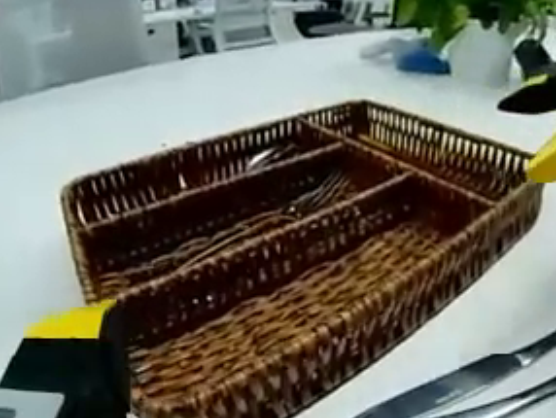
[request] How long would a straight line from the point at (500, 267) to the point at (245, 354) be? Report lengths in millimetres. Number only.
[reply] 190
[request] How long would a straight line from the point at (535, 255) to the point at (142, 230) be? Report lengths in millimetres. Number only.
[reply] 300
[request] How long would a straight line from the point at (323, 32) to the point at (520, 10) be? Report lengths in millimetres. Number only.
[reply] 1255
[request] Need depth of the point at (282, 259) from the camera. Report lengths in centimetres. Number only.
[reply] 27.0
